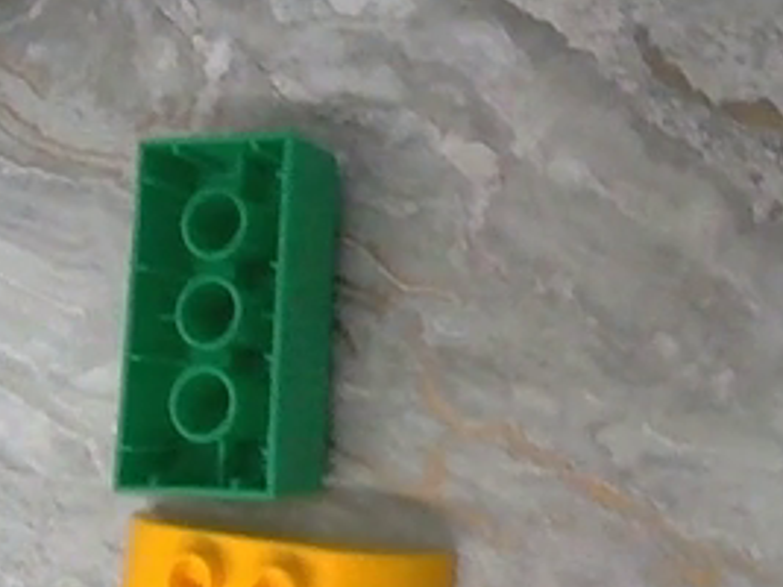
Operator: Which direction, right or left, would you tug the green lego @ (227, 394) to get it farther from the middle of the image?
(1) left
(2) right
Robot: (1)
Operator: Between saying the green lego @ (227, 394) is on the photo's right and saying it is on the photo's left, which is the mistake, the first or the second?
(1) the second
(2) the first
Robot: (2)
